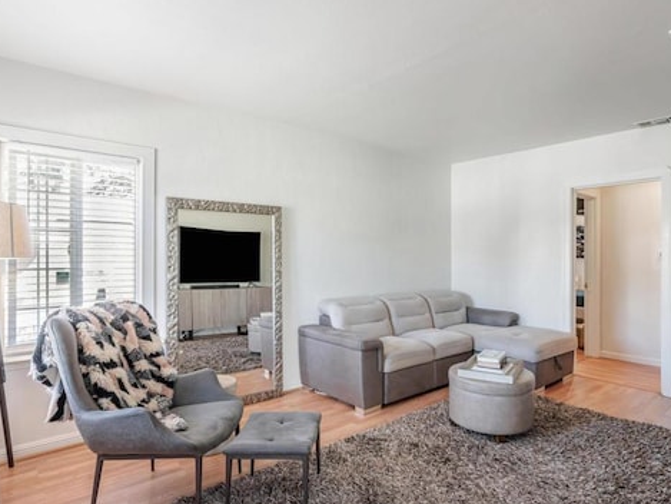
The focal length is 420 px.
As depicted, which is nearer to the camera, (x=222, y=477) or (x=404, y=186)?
(x=222, y=477)

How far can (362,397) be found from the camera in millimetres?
3309

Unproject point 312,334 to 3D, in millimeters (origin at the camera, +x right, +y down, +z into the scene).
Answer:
(-192, 738, 3797)

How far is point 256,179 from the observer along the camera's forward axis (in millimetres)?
3790

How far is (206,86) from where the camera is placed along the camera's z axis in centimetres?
310

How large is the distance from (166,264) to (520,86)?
2.90m

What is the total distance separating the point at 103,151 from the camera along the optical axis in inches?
121

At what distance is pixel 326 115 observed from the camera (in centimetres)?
366

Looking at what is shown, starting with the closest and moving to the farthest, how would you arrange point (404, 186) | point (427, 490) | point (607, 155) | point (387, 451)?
1. point (427, 490)
2. point (387, 451)
3. point (607, 155)
4. point (404, 186)

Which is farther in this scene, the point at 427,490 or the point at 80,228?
the point at 80,228

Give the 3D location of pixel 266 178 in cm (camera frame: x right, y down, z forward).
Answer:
(-60, -66, 385)

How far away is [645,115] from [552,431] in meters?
2.69

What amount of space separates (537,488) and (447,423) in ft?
3.01

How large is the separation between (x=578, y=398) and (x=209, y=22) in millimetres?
3957

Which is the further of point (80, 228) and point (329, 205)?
point (329, 205)

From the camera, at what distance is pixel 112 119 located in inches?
123

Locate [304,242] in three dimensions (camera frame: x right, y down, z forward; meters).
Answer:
(-0.29, -0.09, 4.07)

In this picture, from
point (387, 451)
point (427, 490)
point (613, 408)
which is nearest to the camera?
point (427, 490)

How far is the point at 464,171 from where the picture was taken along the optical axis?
530 cm

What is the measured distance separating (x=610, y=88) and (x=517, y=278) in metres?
2.41

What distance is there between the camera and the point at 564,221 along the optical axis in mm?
4312

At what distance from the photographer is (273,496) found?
2.22 m

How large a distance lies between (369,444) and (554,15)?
8.87ft
